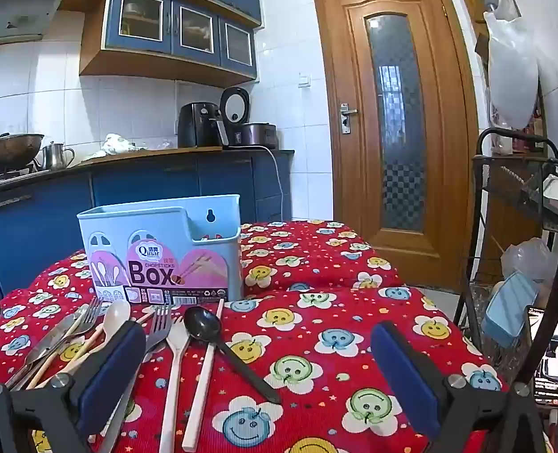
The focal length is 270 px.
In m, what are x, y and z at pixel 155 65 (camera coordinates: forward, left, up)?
(1.154, 0.625, 0.866)

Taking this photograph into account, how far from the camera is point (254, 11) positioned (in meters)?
1.46

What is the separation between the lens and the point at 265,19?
153.7cm

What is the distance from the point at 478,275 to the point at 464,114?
2.755 feet

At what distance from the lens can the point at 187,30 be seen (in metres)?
1.14

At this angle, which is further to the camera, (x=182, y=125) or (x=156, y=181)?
(x=182, y=125)

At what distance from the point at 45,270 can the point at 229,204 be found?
1.238 feet

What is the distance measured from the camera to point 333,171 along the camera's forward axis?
5.199ft

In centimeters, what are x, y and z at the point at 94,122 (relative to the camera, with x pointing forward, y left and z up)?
(108.2, 91.5, 55.0)

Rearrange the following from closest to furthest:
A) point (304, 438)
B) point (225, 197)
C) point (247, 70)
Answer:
point (304, 438), point (225, 197), point (247, 70)

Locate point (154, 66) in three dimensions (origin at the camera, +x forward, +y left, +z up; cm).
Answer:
(117.0, 64.0, 87.1)

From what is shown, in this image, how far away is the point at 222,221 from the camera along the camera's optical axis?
31.9 cm

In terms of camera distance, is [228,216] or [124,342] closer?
[124,342]

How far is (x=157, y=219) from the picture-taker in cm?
25.3

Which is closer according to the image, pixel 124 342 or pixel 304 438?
pixel 124 342

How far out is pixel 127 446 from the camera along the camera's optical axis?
0.10 meters

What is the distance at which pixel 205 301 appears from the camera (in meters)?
0.28

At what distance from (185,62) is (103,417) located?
5.085ft

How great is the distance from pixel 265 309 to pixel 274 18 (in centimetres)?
198.5

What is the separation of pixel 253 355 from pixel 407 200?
1.45 metres

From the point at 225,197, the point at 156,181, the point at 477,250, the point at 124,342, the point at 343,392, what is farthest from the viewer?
the point at 477,250

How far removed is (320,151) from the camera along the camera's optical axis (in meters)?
1.62

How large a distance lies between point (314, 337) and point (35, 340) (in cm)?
28.3
